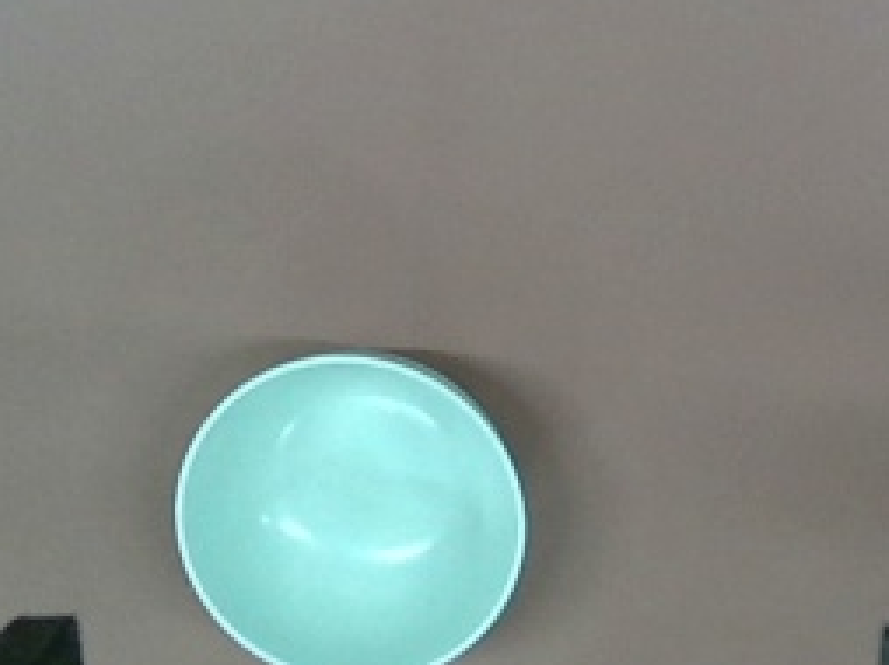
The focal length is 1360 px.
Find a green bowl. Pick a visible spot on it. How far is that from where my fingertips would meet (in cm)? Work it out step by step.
Where the fingertips would meet: at (493, 656), depth ≈ 16.4 cm
Green bowl: at (351, 509), depth ≈ 56.9 cm
Ahead = object depth − fingertip depth = 56.9 − 16.4 = 40.5 cm
Right of the fingertips ≈ -8.6 cm
Down from the fingertips ≈ 8.6 cm
Straight-line distance = √(ahead² + right² + down²) = √(40.5² + (-8.6)² + 8.6²) = 42.3 cm
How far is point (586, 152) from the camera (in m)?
0.548
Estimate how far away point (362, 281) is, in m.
0.560
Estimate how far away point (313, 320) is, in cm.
56.3
